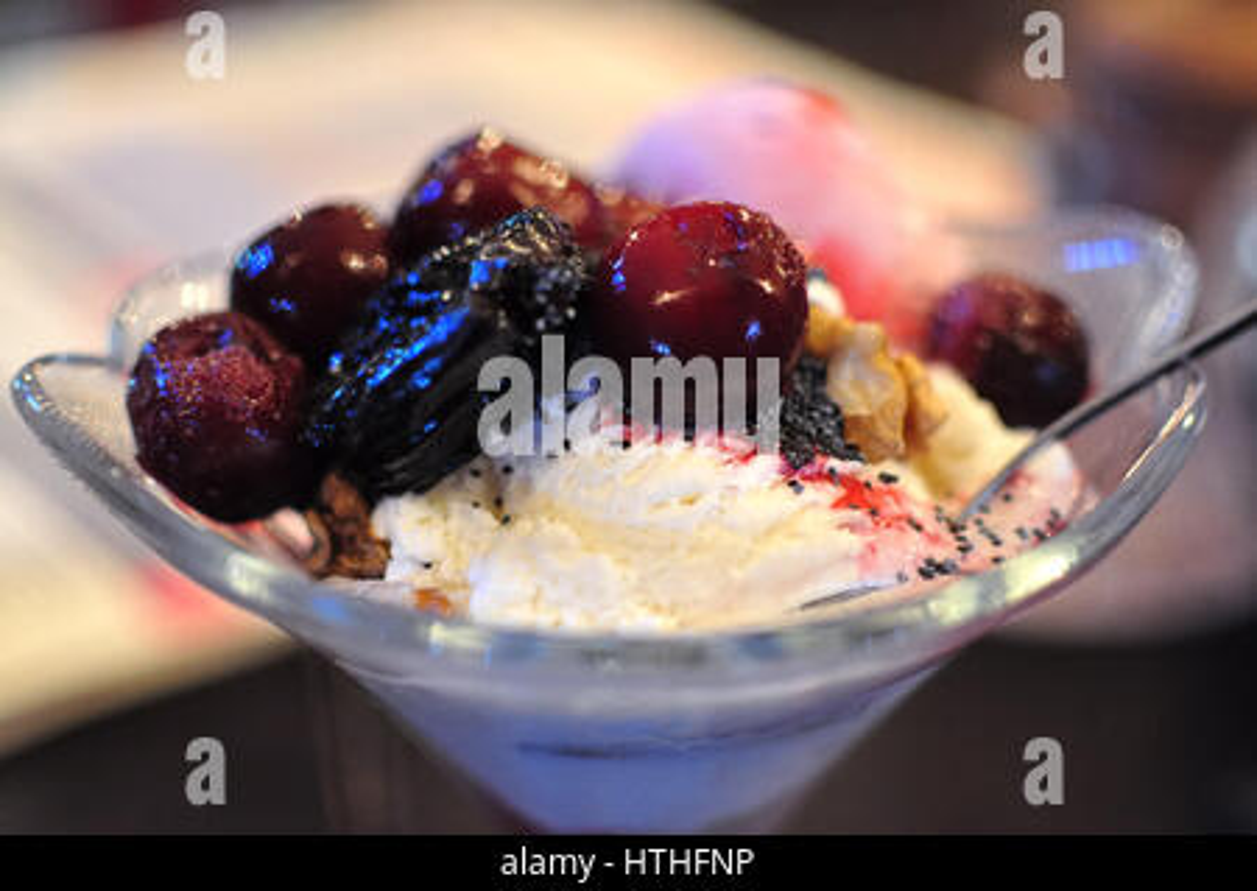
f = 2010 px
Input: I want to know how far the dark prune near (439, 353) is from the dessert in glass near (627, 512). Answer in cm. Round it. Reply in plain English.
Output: Roughly 3 cm in a straight line.
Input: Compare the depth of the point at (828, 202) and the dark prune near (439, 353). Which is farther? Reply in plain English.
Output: The point at (828, 202) lies farther out.
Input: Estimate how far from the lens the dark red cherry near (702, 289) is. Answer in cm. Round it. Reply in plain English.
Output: Approximately 21 cm.
